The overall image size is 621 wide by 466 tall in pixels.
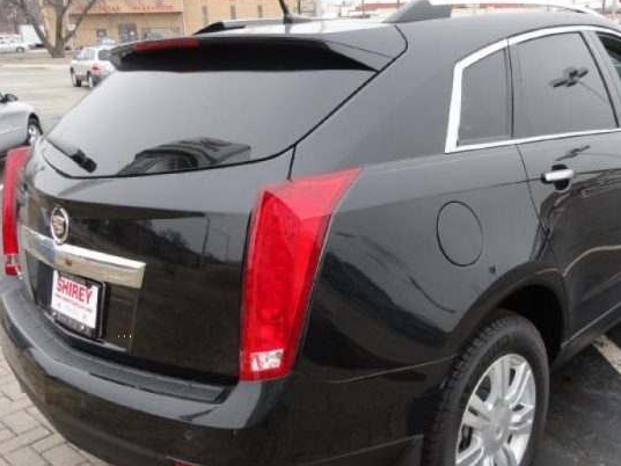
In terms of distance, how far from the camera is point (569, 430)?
3095mm

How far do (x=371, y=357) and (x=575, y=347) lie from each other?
4.62ft

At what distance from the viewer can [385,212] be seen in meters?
1.95

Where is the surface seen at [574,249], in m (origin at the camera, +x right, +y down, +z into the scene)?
(1.05, 0.07, 2.67)

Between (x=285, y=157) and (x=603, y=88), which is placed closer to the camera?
(x=285, y=157)

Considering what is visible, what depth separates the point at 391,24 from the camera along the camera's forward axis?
7.96ft

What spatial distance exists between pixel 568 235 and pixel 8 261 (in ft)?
7.47

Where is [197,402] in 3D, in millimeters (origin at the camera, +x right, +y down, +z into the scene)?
(-314, 473, 1906)

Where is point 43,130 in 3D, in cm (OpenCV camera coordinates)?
(-475, -181, 1270)

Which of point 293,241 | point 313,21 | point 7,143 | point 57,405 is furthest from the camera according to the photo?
point 7,143

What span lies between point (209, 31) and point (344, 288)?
134cm

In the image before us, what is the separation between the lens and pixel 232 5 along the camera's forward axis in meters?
81.1

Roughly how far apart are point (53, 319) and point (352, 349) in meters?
1.14

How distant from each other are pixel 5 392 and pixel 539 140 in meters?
2.97

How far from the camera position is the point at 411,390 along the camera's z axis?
6.58 feet

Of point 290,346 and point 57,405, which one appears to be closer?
point 290,346

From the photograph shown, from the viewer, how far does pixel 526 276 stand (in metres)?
2.36

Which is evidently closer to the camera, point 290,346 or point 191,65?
point 290,346

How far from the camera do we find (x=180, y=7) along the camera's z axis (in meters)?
76.6

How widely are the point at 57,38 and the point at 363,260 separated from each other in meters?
66.1

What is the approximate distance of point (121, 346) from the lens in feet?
6.93

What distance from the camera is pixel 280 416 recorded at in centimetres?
182

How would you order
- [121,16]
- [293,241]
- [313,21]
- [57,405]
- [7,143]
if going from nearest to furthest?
[293,241], [57,405], [313,21], [7,143], [121,16]
